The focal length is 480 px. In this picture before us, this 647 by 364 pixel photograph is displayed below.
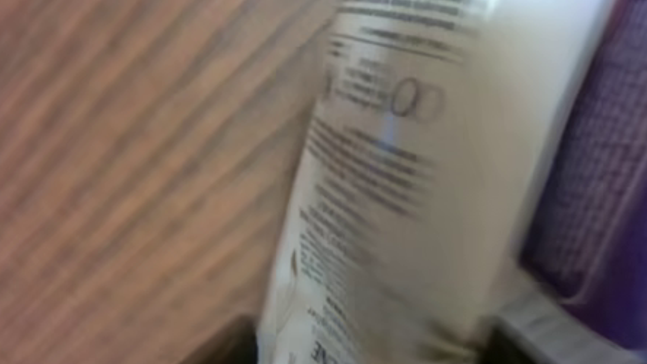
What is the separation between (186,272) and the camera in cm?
15.0

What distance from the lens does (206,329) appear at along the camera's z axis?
153mm

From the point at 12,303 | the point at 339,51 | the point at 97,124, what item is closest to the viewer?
the point at 339,51

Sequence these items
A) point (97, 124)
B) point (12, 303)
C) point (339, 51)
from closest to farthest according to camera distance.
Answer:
point (339, 51), point (97, 124), point (12, 303)

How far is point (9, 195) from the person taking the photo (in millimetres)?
156

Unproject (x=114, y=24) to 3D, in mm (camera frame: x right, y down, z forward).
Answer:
(-58, -44, 136)

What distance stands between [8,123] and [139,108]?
0.143 ft

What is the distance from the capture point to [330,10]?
4.81 inches

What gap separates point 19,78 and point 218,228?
0.07 meters

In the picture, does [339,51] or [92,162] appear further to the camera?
[92,162]

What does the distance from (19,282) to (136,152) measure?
6.4 centimetres

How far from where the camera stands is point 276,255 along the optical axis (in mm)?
142

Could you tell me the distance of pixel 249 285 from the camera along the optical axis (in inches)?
5.77

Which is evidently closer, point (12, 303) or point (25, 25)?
point (25, 25)

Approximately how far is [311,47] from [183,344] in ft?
0.33

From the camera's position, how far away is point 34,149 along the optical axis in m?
0.15

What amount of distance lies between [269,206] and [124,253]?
5.0cm

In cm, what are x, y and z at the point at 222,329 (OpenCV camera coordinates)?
(-3.1, 4.6, 15.2)

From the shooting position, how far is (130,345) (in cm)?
16.1

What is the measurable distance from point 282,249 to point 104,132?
0.06 metres

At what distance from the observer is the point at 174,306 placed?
0.15m

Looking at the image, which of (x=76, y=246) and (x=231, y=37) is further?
(x=76, y=246)

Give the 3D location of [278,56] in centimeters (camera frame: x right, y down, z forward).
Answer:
(-1.2, -3.4, 12.8)
